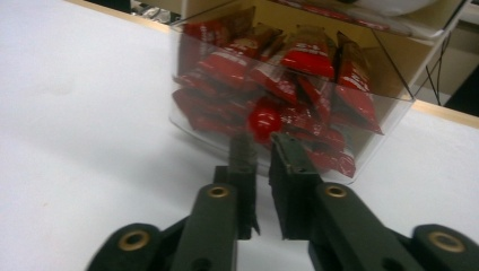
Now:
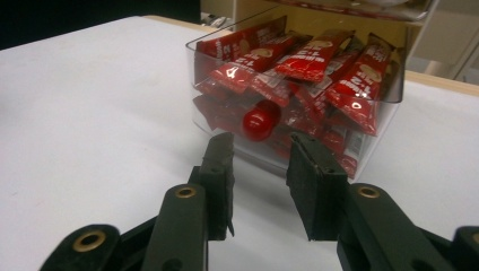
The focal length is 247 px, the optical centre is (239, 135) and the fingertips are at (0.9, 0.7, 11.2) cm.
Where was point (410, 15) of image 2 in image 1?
[420, 31]
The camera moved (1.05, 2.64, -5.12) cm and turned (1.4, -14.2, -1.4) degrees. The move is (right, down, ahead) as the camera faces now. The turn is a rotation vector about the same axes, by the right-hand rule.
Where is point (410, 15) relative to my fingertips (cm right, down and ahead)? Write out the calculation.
Same point in image 1: (420, 31)
Lens distortion: small
With the camera's turn undone = (420, 31) rotated by (-1.4, 14.2, 1.4) degrees = (538, 18)
Shift in x = 538 − 410 = 128 px
Pixels from centre = 538 − 239 = 299 px
Depth = (focal length × move right − pixels from centre × move ahead) / shift = (247 × 1.05 − 299 × (-5.12)) / 128 = (259.35 − (-1530.88)) / 128 = 1790.23 / 128 = 14.0 cm
Right of the camera ≈ 9.9 cm
Down from the camera ≈ -6.9 cm
Offset = (right, down, depth) − fingertips = (9.9, -6.9, 14.0) − (0.9, 0.7, 11.2) = (9.0, -7.6, 2.8) cm
Between the fingers? no
